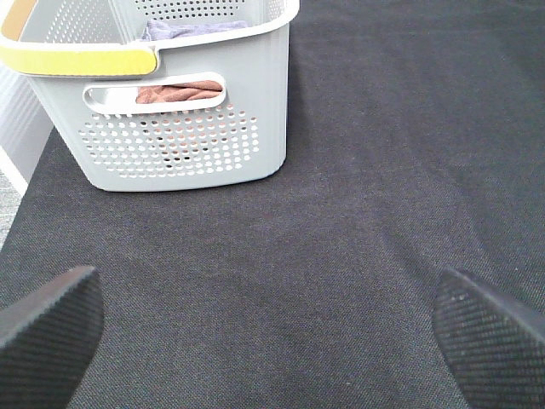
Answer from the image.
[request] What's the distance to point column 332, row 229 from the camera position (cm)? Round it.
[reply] Roughly 40 cm
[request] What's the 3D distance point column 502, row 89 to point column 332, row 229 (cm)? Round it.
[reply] Roughly 30 cm
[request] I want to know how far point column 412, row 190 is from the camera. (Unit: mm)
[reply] Roughly 426 mm
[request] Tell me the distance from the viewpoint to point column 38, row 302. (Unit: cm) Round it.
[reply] Roughly 9 cm
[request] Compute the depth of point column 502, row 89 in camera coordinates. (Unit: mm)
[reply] Roughly 519 mm
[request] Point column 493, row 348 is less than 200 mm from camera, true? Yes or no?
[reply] Yes
